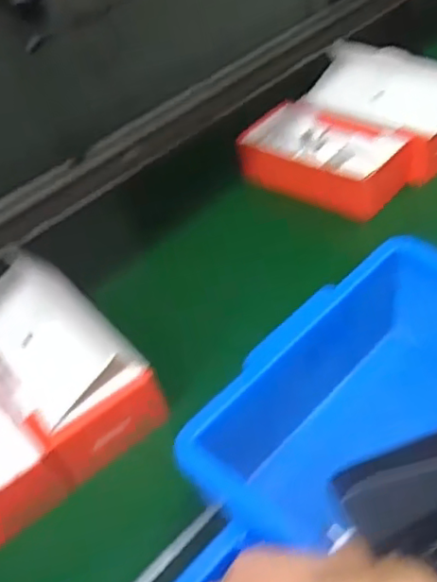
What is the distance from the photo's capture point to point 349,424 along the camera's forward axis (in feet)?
1.568

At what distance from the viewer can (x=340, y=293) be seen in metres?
0.436

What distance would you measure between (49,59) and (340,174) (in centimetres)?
75.8

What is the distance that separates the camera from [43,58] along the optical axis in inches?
47.19

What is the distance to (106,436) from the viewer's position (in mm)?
472

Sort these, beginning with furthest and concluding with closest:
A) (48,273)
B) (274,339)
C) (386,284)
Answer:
(48,273) > (386,284) > (274,339)

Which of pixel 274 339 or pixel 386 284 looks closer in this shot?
pixel 274 339

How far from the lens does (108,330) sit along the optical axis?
0.504 meters

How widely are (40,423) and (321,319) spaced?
21.8cm

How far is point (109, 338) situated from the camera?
0.493 metres

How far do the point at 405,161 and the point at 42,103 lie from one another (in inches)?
31.23

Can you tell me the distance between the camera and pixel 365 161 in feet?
2.137

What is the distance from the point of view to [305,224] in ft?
2.648

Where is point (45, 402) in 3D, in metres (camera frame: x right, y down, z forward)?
(-0.126, 0.085, 0.469)

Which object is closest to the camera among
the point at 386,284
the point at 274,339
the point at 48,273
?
the point at 274,339

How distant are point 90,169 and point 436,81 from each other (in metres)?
0.422

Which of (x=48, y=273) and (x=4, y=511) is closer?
(x=4, y=511)

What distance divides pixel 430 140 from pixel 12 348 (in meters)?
0.479

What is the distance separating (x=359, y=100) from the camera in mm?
704

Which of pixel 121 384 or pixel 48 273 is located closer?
pixel 121 384

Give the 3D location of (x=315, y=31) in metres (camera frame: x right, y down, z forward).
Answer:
(0.151, -0.388, 0.954)

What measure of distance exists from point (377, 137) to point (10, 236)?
0.435 metres

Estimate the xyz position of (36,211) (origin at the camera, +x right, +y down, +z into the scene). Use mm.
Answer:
(-210, -90, 768)
